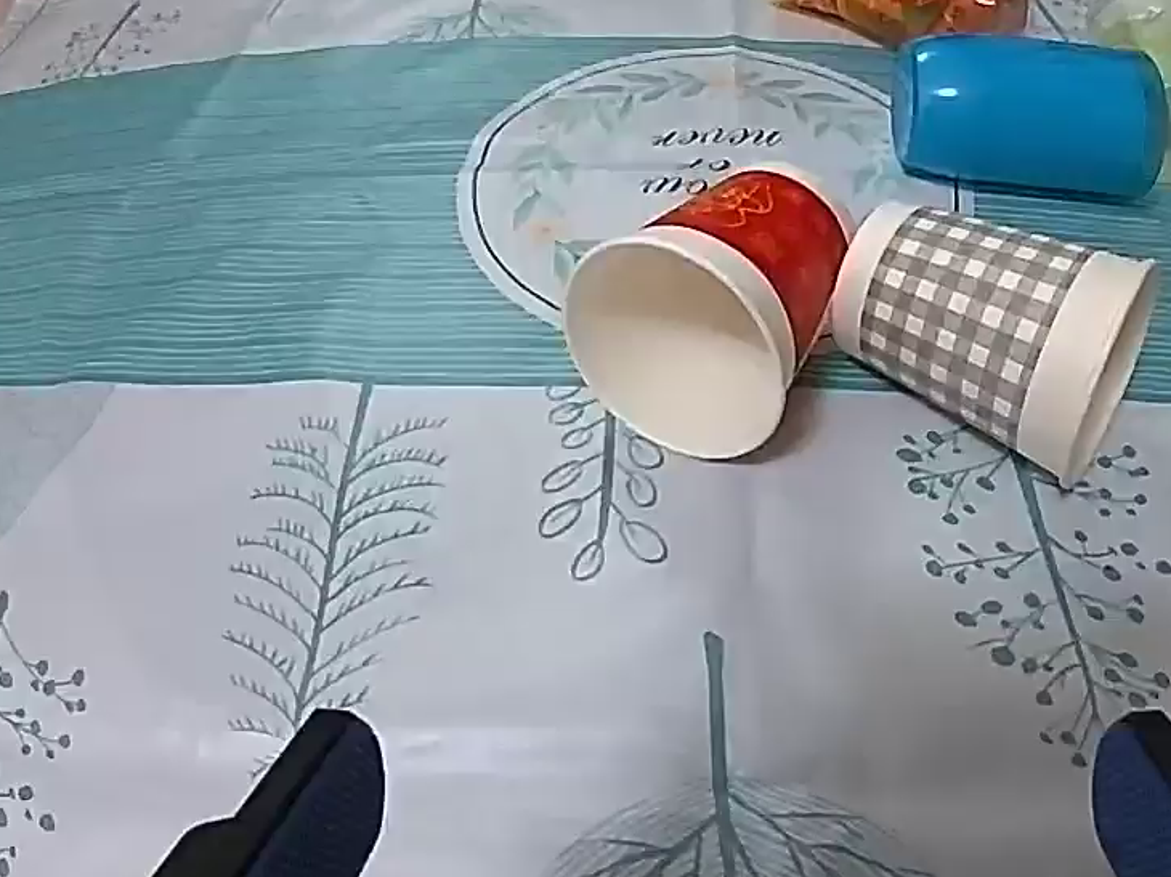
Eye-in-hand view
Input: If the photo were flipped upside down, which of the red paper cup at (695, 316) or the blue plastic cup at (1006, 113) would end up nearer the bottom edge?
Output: the blue plastic cup
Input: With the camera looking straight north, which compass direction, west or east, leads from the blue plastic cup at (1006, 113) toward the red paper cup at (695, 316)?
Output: west
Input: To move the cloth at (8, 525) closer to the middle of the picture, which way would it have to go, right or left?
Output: right
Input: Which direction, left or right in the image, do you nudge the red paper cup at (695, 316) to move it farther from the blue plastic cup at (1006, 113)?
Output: left
